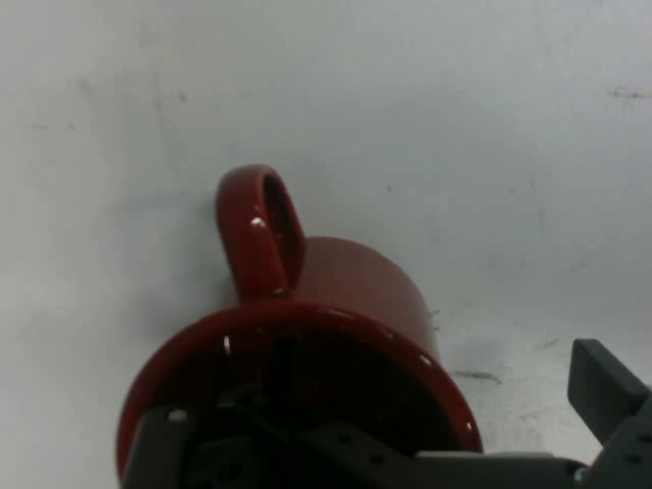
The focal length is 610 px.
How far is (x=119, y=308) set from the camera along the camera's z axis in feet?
0.852

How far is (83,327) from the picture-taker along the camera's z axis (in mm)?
263

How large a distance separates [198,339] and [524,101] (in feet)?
0.472

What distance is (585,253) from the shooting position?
240mm

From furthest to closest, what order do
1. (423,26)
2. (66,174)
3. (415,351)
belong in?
(66,174) > (423,26) > (415,351)

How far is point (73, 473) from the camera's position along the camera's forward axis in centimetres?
28.5

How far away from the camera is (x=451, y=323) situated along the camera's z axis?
0.252 meters

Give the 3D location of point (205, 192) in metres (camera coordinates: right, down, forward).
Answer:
(-0.048, -0.020, 0.243)

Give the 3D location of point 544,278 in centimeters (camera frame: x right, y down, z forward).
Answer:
(8.6, 1.4, 24.4)

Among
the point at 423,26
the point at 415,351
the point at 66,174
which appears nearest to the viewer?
the point at 415,351

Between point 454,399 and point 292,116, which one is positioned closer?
point 454,399

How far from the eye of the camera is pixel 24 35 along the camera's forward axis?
231 mm

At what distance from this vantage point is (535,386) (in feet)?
0.843

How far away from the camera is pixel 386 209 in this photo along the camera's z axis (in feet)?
0.788

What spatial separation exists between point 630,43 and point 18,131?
228 mm

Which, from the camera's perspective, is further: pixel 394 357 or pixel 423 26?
pixel 423 26

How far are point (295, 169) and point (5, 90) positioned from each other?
0.375 ft

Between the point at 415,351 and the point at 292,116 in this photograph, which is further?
the point at 292,116

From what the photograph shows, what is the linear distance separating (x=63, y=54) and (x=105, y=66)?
1.6cm

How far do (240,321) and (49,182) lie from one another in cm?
12.6

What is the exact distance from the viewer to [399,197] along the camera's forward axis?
0.782 ft

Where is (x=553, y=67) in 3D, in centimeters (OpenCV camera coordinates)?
(8.1, -6.3, 22.1)

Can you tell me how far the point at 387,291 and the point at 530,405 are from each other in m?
0.103
